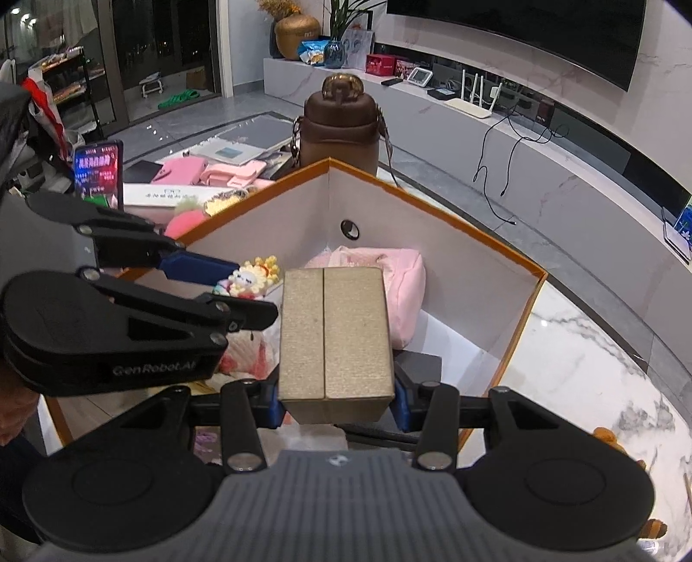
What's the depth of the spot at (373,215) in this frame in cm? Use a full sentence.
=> Relative to the camera, the spot at (373,215) sits at a depth of 29.2cm.
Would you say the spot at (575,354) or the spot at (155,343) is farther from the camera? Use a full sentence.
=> For the spot at (575,354) versus the spot at (155,343), the deeper object is the spot at (575,354).
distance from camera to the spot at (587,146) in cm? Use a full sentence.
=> The distance from the camera to the spot at (587,146) is 97.5cm.
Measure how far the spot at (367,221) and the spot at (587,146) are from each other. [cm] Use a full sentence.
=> As the crow flies, the spot at (367,221) to the spot at (587,146) is 134.1cm.
